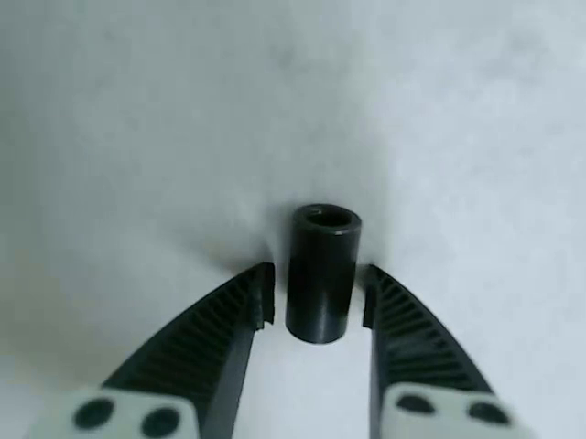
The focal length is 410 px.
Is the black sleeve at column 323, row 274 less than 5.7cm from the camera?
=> no
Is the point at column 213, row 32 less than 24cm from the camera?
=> yes
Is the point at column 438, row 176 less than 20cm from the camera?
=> yes
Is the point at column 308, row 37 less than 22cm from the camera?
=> yes
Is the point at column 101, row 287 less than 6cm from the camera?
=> no
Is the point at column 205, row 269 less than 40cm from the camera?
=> yes
